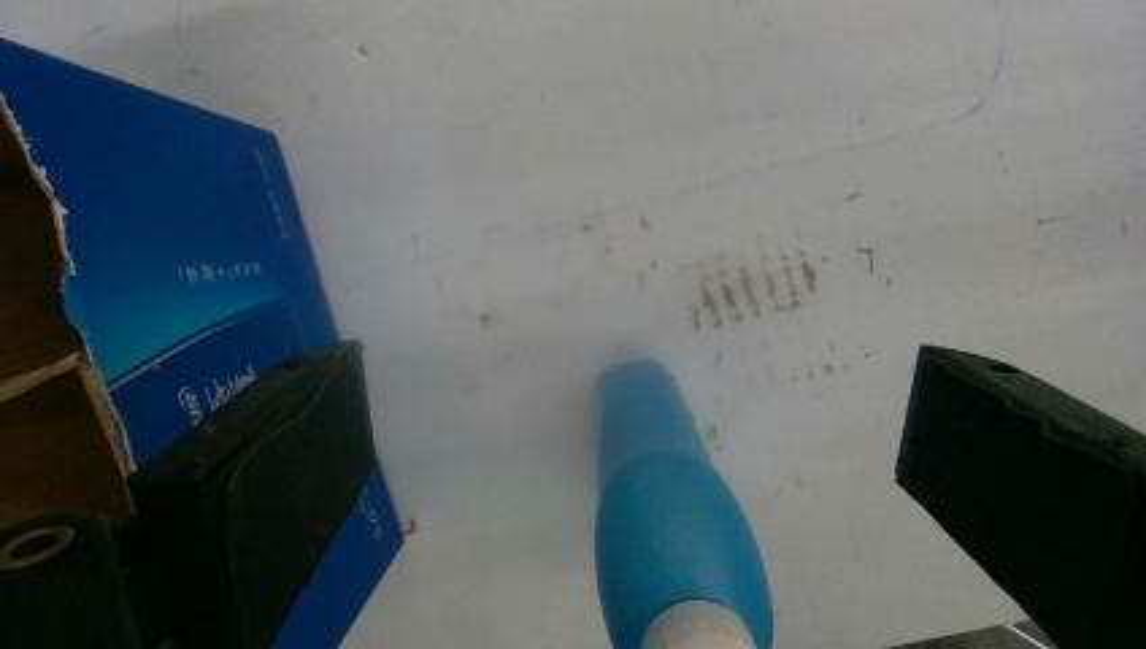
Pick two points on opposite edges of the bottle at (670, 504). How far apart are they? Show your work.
Actual size ≈ 4.5 cm
Endpoints: (598, 504), (739, 504)
Apparent size = 739 − 598 = 141 px
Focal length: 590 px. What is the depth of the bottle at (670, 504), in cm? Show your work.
Depth = focal length × actual size ÷ apparent size = 590 × 4.5 ÷ 141 = 18.8 cm
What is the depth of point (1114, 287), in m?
0.320
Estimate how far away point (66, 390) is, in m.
0.261
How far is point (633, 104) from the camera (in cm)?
30.9
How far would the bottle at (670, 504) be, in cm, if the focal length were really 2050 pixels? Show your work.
Depth = focal length × actual size ÷ apparent size = 2050 × 4.5 ÷ 141 = 65.4 cm
